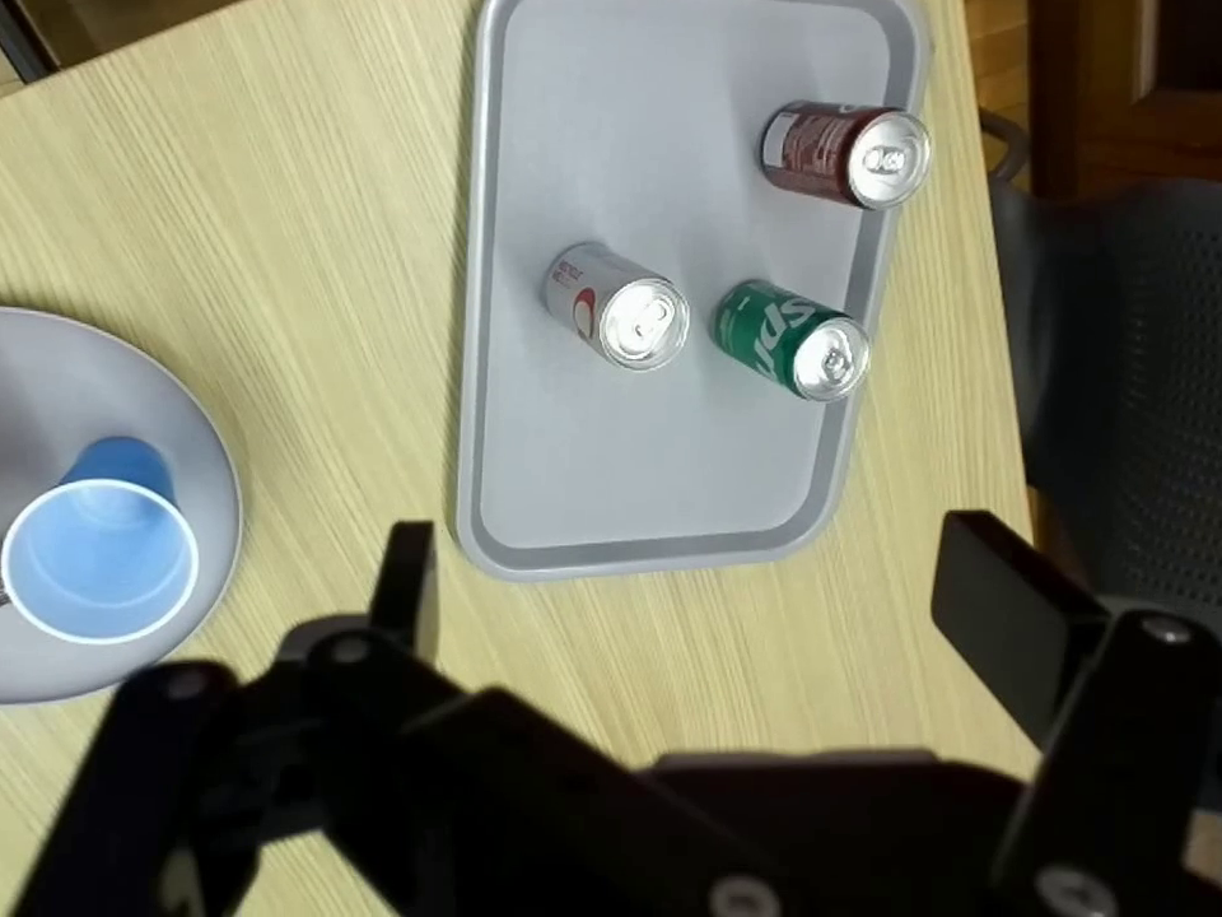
Question: Compare the blue cup with the gray tray: which one is closer to the camera?
Answer: blue cup

Question: How far should the jaws open to grab the dark red can @ (847, 154) (cm)? Just the number.
Answer: 5.4

Question: Longest side of the green can @ (789, 338) — how long (cm)? Just the number.
Answer: 10.9

